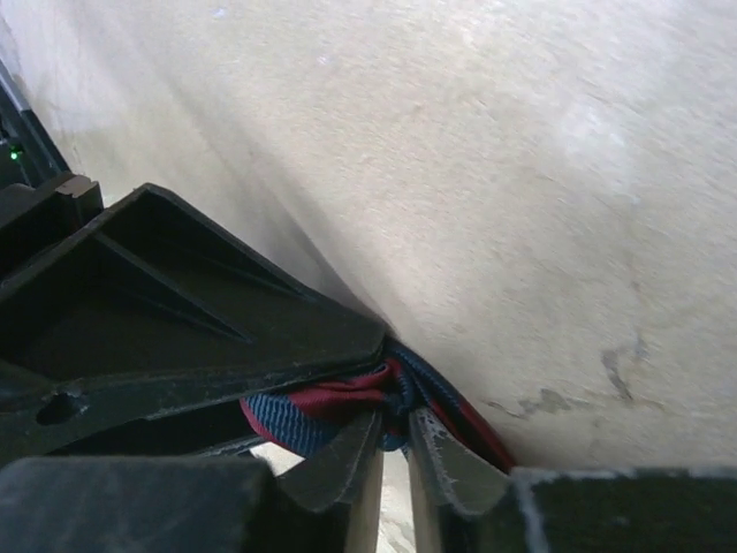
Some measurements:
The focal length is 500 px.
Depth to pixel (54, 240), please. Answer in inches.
around 5.6 in
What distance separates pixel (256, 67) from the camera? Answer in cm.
around 15.7 cm
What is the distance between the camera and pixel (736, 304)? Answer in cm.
around 7.6 cm
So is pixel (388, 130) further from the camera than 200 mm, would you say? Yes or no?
no
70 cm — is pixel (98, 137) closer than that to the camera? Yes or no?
yes
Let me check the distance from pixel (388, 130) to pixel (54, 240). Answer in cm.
around 9.7 cm
